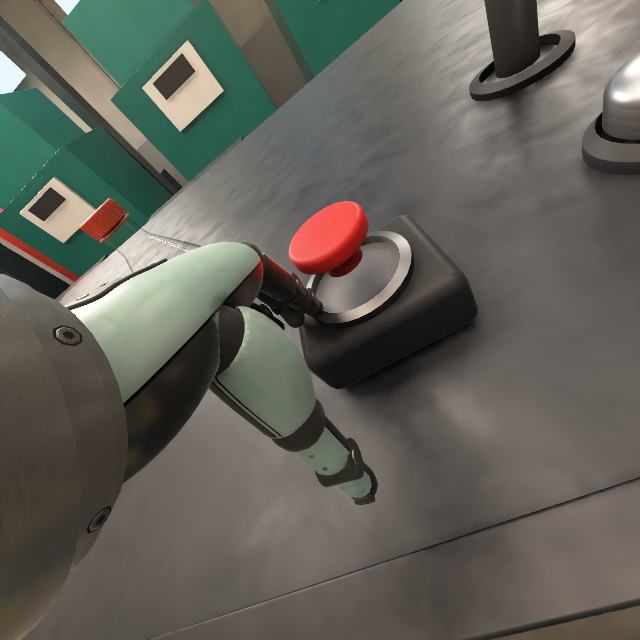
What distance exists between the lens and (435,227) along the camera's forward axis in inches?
11.05

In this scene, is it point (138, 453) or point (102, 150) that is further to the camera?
point (102, 150)

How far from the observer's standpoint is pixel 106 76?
139.00 inches

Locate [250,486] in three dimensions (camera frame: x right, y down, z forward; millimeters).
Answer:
(-53, 127, 229)

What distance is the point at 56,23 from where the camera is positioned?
319.7 cm

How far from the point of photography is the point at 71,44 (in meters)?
3.40

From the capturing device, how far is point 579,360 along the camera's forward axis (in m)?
0.16

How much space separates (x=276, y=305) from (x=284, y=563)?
0.16 m

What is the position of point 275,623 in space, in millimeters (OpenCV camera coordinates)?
(-22, 147, 145)

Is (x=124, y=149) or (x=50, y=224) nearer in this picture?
(x=50, y=224)

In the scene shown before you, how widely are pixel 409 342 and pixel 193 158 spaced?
3.56 meters

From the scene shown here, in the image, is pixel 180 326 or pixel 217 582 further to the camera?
pixel 217 582

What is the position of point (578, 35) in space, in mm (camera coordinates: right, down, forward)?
(284, -313, 330)

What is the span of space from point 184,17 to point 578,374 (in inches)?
142.82

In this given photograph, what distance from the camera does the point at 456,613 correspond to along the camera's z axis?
4.49 inches

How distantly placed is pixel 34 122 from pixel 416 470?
405.8 centimetres

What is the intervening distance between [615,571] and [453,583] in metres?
0.05

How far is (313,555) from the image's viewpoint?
177mm

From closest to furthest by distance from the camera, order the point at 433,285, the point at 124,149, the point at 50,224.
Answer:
the point at 433,285, the point at 50,224, the point at 124,149

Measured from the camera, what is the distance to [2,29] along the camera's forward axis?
9.164 feet

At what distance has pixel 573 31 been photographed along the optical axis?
0.34 meters

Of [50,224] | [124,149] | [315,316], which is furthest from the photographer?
[124,149]

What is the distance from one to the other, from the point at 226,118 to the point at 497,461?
351.8 cm
